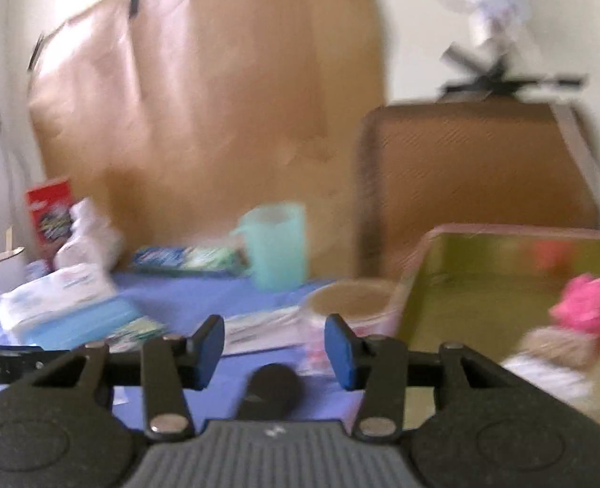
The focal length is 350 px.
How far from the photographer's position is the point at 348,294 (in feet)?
0.986

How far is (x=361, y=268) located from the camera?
0.497 meters

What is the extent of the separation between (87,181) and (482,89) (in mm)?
756

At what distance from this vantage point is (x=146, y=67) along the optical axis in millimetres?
528

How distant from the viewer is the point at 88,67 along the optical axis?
21.80 inches

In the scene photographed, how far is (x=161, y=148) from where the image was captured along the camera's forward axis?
575 mm

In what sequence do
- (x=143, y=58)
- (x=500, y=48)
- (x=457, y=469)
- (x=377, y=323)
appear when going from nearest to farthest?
(x=457, y=469)
(x=377, y=323)
(x=500, y=48)
(x=143, y=58)

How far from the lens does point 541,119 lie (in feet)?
1.211

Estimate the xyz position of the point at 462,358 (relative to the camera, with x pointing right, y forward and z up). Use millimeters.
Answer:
(44, 84, -30)

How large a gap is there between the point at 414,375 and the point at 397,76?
45.3 centimetres

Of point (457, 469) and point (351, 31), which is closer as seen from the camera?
point (457, 469)

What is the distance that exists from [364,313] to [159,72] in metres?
0.525

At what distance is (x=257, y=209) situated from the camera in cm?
49.1

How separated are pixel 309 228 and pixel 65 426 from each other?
499 mm

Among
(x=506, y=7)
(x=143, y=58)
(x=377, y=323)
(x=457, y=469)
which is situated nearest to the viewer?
(x=457, y=469)

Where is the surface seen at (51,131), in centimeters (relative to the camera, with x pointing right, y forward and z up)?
(-56.2, 62.9, 25.9)

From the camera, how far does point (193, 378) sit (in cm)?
8.9

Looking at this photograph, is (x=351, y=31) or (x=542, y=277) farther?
(x=351, y=31)

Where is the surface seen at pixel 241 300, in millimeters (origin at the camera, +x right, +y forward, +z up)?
(-74, 446, -73)

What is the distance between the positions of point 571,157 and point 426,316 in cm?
31.4

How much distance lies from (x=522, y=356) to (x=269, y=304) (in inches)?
11.65

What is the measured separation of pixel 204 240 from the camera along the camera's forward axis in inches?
23.97

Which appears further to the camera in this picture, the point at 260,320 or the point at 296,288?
the point at 296,288
